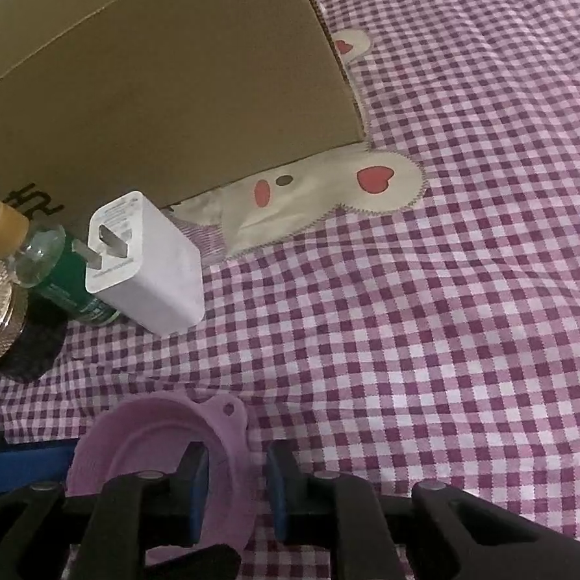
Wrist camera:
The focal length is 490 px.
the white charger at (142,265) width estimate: 0.063 meters.
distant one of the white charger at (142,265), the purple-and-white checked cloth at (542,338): The white charger.
